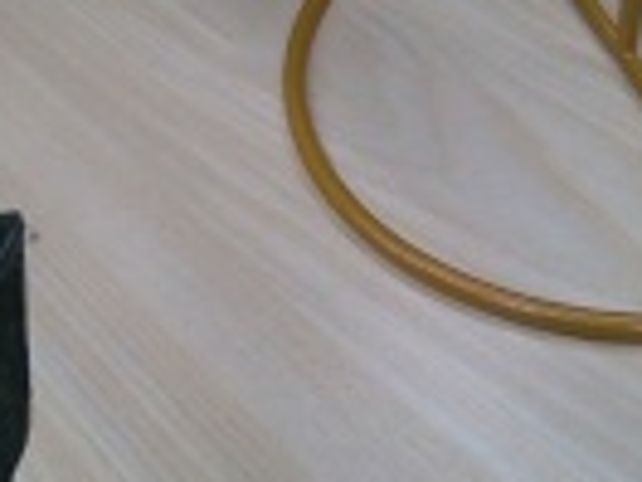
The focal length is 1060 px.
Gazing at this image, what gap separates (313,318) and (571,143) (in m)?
0.07

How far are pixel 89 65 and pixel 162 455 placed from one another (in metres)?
0.12

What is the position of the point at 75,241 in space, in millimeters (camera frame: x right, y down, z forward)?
(-56, 0, 236)

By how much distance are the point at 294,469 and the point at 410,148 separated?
8.2cm

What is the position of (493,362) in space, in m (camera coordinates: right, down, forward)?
(0.033, 0.023, 0.207)

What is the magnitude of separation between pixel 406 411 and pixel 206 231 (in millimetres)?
63

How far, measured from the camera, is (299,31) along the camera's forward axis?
27.1cm

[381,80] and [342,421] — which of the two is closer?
[342,421]

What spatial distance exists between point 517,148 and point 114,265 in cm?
9.4

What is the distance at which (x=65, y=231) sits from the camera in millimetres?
238

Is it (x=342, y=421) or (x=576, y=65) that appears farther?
(x=576, y=65)

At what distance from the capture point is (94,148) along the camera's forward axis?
0.25 m

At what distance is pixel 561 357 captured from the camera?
206 millimetres

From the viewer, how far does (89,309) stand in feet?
0.73

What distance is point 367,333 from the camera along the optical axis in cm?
21.3

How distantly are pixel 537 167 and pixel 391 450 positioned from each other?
7.5 cm

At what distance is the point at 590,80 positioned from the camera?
251 mm

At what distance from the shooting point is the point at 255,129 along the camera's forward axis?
9.95 inches

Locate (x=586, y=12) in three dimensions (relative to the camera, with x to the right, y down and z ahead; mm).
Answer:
(65, -57, 264)

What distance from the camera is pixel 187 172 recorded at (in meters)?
0.25
